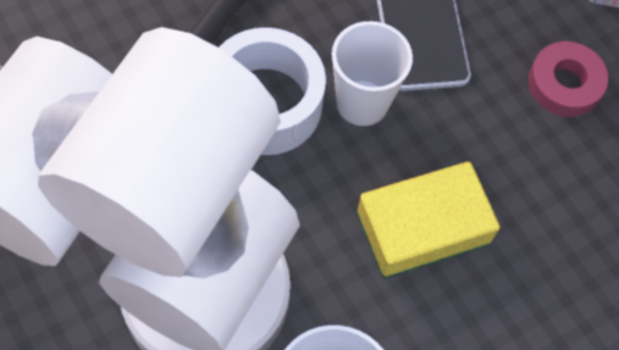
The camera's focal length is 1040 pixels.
### What's the distance from my viewpoint to the phone at pixel [423, 15] in inches?
39.6

### What depth would a depth sensor at the camera report for the point at [285, 35] in inches?
37.1

### 51 inches — is the point at [297, 54] closer than that to the camera?
yes

### Next: the point at [587, 75] or the point at [70, 144], which is closer to the camera?
point at [70, 144]

### 62 inches — is the sponge at pixel [426, 220] closer than that to the camera?
yes

### Report the depth value at the point at [167, 183]. (Unit: inches)
23.6

